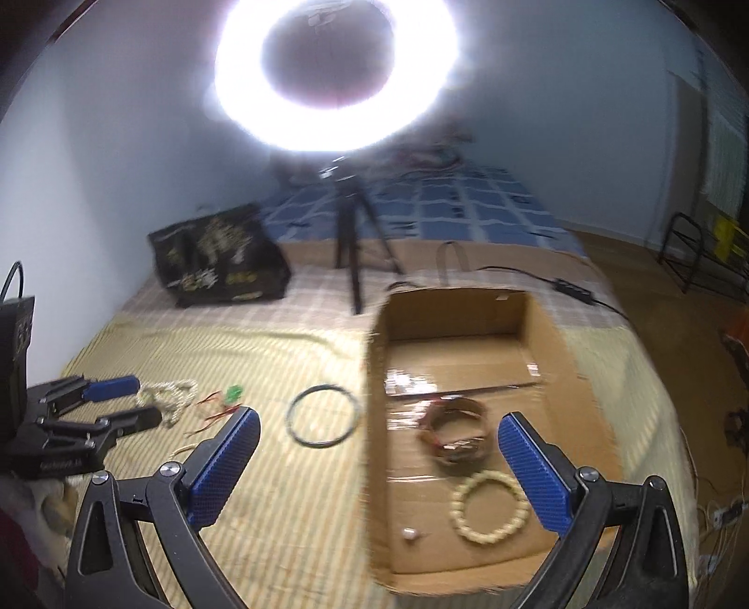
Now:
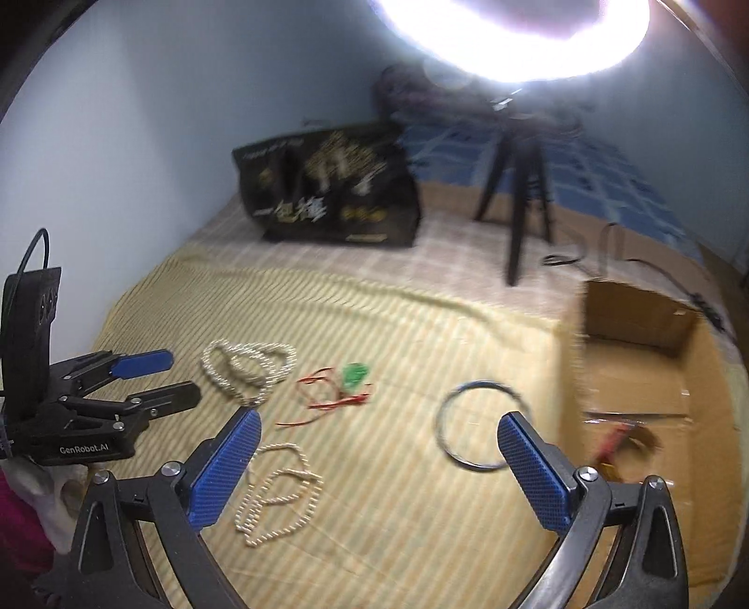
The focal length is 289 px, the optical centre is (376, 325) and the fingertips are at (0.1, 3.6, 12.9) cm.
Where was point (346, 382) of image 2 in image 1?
[228, 398]
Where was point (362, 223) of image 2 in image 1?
[242, 285]
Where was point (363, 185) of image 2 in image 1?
[238, 256]
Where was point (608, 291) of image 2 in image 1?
[412, 298]
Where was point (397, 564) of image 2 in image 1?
[267, 521]
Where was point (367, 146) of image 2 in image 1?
[238, 225]
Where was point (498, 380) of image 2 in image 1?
[333, 383]
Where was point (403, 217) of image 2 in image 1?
[269, 276]
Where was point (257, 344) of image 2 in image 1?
[172, 382]
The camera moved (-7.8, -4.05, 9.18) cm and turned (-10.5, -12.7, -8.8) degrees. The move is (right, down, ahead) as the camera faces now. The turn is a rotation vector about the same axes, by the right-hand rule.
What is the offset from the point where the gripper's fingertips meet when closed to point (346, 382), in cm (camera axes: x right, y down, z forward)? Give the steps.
In image 1: (228, 398)
Lens distortion: too large to triangulate
Depth ≈ 22.7 cm
Right of the camera = (x − centre x) × depth ÷ focal length = (346 − 376) × 22.7 ÷ 289 = -2.4 cm
Down from the camera = (y − centre y) × depth ÷ focal length = (382 − 325) × 22.7 ÷ 289 = 4.5 cm
From the fingertips = (right, down, depth) − fingertips = (-2.4, 4.5, 22.7) − (0.1, 3.6, 12.9) = (-2.5, 0.9, 9.8) cm
If I closed now, would that point be between the fingertips? no
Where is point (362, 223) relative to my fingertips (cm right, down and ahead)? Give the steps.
In image 1: (242, 285)
Lens distortion: too large to triangulate
Depth ≈ 32.2 cm
Right of the camera ≈ -1.6 cm
Down from the camera ≈ -11.9 cm
From the fingertips = (right, down, depth) − fingertips = (-1.6, -11.9, 32.2) − (0.1, 3.6, 12.9) = (-1.7, -15.5, 19.3) cm
If I closed now, would that point be between the fingertips? no
